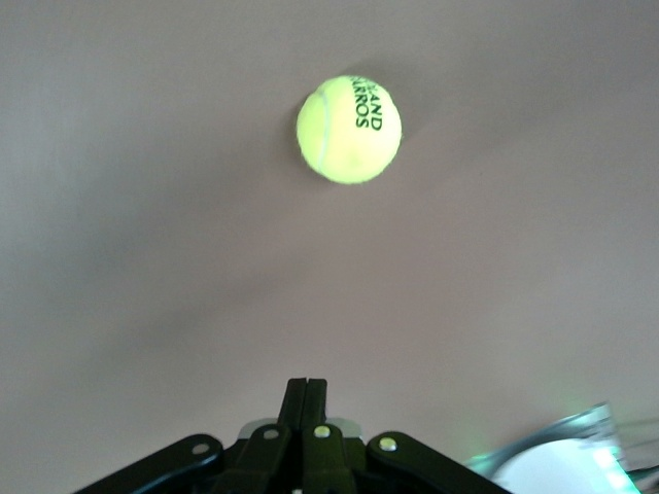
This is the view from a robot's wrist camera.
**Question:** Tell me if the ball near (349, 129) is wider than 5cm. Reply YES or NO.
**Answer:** YES

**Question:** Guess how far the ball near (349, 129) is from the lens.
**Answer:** 25.0cm

